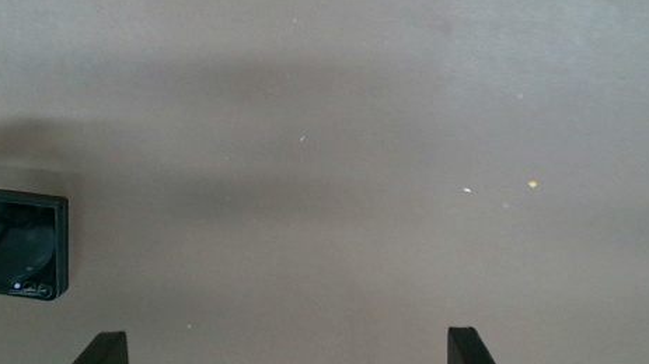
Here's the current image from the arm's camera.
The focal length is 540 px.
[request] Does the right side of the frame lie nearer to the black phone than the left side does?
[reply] no
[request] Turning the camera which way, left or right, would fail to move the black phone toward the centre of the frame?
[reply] right
